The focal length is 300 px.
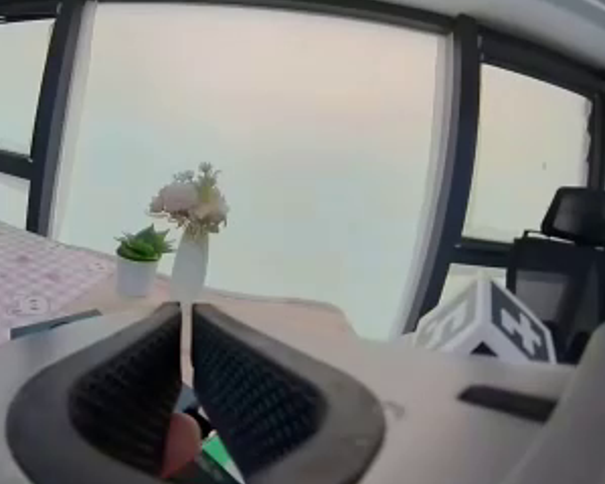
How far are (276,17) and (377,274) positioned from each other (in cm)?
110.5

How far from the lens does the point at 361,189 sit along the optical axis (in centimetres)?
122.8

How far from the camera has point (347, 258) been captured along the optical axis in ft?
4.242

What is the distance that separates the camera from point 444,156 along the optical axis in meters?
1.215

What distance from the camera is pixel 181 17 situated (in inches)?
37.22

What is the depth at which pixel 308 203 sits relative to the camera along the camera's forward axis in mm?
1216

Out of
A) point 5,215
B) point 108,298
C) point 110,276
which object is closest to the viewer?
point 108,298

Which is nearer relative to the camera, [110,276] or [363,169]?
[110,276]

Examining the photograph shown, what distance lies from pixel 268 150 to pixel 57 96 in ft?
3.073

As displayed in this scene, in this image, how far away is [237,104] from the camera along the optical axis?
3.537 feet

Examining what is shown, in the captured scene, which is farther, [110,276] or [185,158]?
[185,158]

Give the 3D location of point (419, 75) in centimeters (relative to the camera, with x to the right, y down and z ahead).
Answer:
(50.9, -62.0, 115.0)

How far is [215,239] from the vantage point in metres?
1.210

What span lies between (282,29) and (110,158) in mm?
908

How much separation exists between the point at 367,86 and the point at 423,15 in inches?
15.16

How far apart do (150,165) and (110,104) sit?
33.2 centimetres

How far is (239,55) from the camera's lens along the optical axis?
3.373ft

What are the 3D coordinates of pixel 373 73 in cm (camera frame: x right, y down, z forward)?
(31.2, -62.6, 112.1)

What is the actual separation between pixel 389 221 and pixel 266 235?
48.8 cm

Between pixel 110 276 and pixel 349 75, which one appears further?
pixel 349 75

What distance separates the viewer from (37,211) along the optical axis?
99.7 centimetres

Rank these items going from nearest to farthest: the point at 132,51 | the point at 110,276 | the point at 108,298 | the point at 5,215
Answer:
the point at 108,298 → the point at 110,276 → the point at 132,51 → the point at 5,215

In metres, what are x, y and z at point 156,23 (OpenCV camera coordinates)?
(-0.550, -0.894, 0.936)
